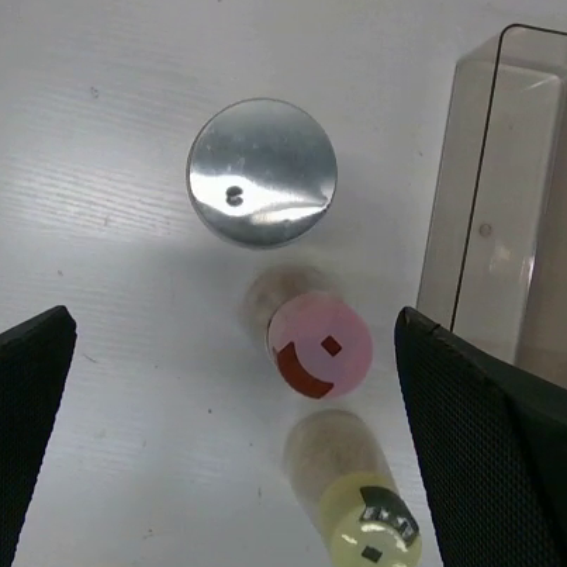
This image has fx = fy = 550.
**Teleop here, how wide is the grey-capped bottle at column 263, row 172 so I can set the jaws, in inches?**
2.3 in.

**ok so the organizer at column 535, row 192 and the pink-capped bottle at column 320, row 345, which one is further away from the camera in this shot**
The organizer.

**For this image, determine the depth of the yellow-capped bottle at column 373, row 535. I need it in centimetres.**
26.9 cm.

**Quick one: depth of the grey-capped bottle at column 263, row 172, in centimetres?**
21.1 cm.

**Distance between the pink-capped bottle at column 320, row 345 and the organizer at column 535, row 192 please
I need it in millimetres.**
215 mm.

